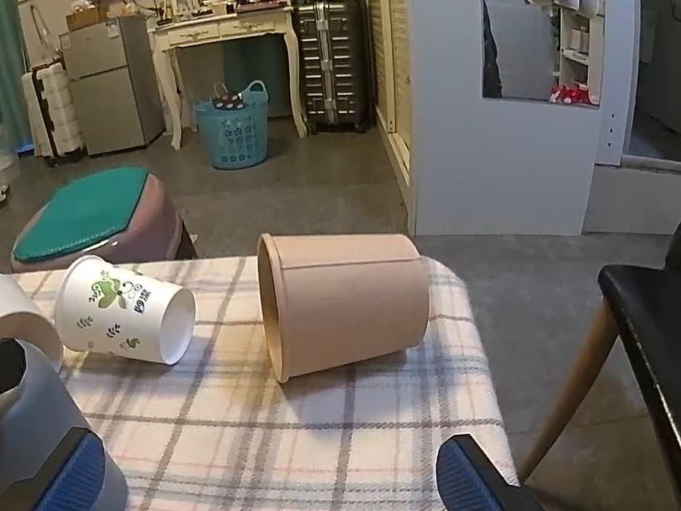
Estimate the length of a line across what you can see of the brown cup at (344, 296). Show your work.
Actual size ≈ 7.4 cm
Opposite edges: (341, 235), (349, 364)
Size in the image = √((349 − 341)² + (364 − 235)²) = 129 px
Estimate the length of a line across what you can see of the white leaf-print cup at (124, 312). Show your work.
Actual size ≈ 5.9 cm
Opposite edges: (118, 356), (131, 270)
Size in the image = √((131 − 118)² + (356 − 270)²) = 87 px
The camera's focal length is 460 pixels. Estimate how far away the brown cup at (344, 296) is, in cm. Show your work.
Distance = focal length × actual size ÷ size in the image = 460 × 7.4 ÷ 129 = 26.4 cm
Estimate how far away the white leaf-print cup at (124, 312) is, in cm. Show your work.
Distance = focal length × actual size ÷ size in the image = 460 × 5.9 ÷ 87 = 31.2 cm
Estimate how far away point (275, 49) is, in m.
2.273
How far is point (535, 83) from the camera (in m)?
1.067
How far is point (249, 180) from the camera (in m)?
1.952
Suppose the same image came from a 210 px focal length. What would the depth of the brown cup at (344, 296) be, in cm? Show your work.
Distance = focal length × actual size ÷ size in the image = 210 × 7.4 ÷ 129 = 12.0 cm
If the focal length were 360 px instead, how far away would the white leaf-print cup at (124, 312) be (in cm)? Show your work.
Distance = focal length × actual size ÷ size in the image = 360 × 5.9 ÷ 87 = 24.4 cm
